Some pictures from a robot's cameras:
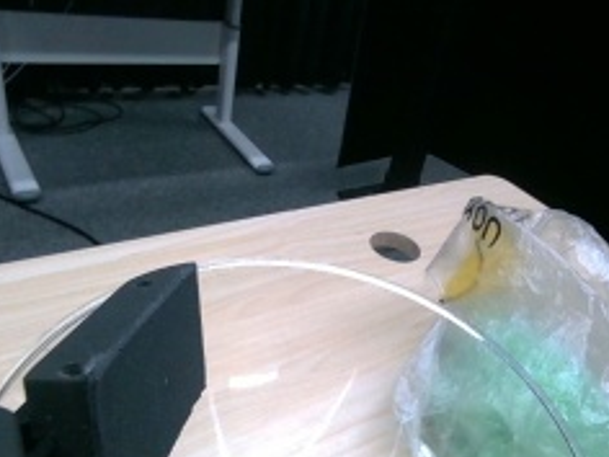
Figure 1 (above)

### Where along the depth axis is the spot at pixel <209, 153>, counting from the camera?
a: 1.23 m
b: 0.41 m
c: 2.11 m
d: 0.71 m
c

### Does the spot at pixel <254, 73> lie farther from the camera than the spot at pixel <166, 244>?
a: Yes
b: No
a

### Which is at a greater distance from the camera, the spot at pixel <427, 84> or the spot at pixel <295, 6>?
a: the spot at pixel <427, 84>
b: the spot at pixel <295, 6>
b

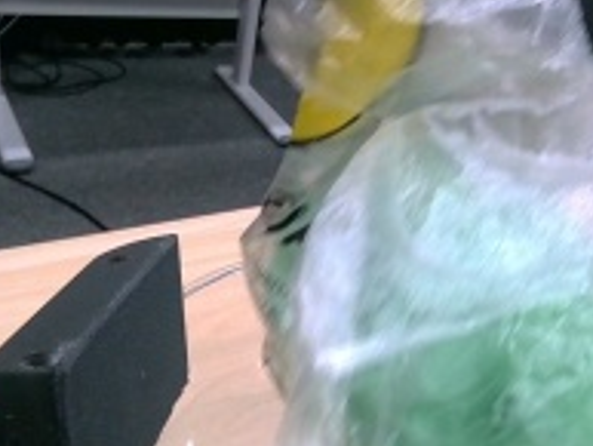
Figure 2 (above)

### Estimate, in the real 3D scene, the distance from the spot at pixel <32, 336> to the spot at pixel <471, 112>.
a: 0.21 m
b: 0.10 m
b

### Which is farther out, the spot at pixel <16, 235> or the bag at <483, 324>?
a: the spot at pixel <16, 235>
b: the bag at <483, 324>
a

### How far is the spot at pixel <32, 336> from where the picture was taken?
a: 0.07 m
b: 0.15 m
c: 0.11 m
a

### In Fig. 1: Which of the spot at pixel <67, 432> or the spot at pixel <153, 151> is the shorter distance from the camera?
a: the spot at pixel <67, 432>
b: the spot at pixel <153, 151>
a

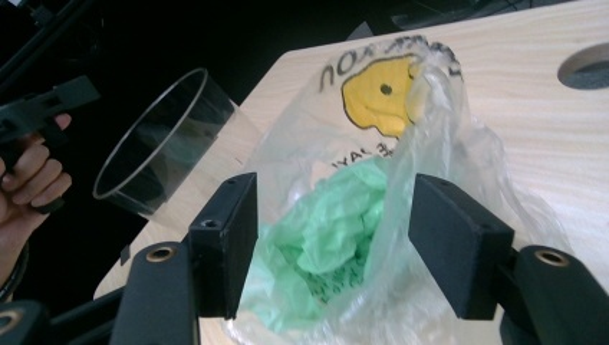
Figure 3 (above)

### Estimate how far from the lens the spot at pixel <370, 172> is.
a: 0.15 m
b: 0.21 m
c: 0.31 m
b

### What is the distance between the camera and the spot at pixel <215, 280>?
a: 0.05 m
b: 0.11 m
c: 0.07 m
c

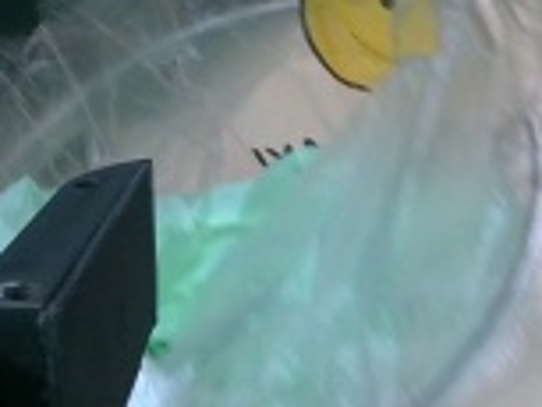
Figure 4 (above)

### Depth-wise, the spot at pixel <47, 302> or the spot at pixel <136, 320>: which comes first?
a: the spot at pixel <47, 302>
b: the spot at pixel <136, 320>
a

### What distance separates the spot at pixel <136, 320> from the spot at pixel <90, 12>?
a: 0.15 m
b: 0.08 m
a

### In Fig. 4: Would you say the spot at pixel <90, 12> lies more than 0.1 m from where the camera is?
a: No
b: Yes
b

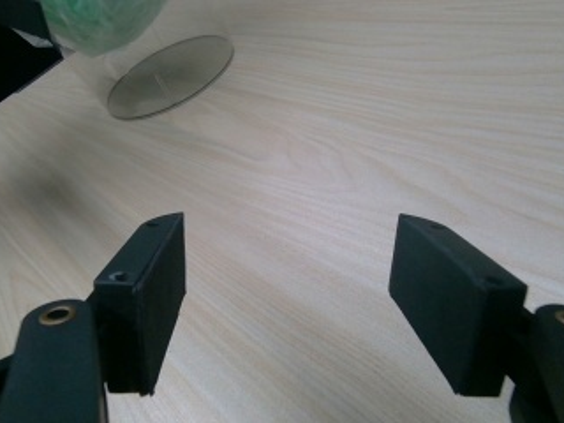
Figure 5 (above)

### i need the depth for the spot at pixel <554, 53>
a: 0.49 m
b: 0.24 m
b

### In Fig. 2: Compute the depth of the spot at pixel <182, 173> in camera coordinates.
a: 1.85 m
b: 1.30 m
a

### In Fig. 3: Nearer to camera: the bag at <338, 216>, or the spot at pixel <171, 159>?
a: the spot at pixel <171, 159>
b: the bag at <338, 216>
b

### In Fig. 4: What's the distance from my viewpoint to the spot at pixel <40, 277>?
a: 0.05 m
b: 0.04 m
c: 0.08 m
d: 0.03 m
c

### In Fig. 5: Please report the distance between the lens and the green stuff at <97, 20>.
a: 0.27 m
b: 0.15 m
a

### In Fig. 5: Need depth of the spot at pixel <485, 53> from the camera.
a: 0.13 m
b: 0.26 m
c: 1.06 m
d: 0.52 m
b

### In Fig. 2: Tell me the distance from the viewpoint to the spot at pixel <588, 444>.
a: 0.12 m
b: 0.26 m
a

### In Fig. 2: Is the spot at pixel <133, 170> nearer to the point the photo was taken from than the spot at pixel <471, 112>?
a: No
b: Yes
a

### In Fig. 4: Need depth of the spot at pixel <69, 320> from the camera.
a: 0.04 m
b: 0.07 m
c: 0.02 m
b

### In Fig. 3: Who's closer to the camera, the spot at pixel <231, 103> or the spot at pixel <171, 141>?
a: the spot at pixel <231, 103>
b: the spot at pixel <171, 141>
b

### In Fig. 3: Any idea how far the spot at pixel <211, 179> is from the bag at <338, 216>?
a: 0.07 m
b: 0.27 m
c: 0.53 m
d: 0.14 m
d

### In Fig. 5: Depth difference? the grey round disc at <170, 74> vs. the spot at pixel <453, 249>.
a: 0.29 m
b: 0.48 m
a

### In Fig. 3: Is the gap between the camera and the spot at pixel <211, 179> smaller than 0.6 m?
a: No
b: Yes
b

